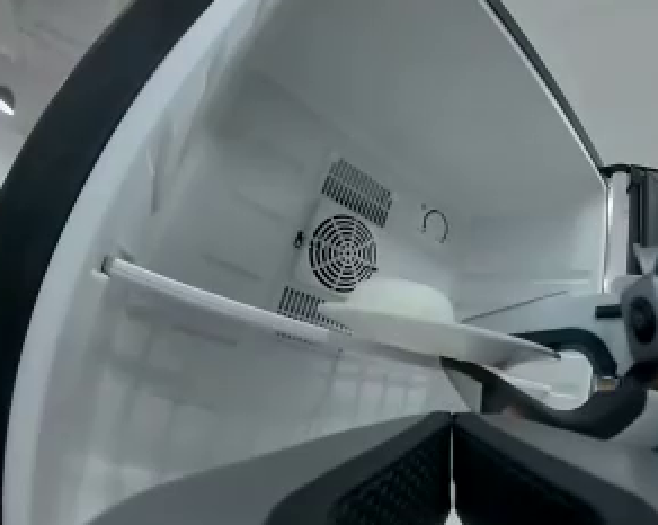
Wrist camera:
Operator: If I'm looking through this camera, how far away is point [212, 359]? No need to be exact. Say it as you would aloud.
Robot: thirty centimetres
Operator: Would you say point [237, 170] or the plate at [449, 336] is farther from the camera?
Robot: point [237, 170]
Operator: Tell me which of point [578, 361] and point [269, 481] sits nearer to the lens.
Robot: point [269, 481]
